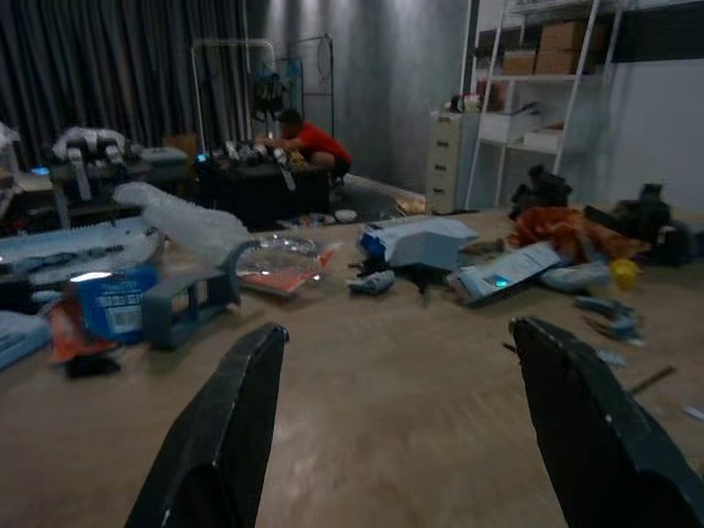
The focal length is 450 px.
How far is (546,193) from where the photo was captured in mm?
666

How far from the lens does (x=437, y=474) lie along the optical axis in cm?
25.9

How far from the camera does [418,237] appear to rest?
0.54m

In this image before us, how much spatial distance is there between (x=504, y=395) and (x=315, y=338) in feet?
0.54

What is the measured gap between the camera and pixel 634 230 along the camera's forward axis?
552 mm

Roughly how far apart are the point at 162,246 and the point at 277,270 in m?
0.13

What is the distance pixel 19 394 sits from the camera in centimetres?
32.0

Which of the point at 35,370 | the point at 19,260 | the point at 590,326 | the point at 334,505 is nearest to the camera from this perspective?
the point at 334,505

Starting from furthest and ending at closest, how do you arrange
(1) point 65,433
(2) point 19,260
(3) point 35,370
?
(2) point 19,260, (3) point 35,370, (1) point 65,433

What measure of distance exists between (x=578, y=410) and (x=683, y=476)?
19 mm

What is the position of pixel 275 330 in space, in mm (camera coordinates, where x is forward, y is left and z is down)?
(101, 18, 15)

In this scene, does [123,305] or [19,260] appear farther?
[19,260]

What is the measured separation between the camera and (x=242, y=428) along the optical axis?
0.08 m

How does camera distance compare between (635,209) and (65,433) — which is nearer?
(65,433)

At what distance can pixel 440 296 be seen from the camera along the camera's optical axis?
476 millimetres

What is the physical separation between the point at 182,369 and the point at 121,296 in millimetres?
102

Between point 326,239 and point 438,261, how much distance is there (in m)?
0.20

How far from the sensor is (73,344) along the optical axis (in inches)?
14.58

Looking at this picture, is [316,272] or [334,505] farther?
[316,272]

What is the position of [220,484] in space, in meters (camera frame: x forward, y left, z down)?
(0.066, 0.020, 0.033)

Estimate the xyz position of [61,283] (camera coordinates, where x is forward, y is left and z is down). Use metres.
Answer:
(0.440, 0.294, 0.019)

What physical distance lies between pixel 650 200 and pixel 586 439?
594 mm

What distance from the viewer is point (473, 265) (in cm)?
50.8
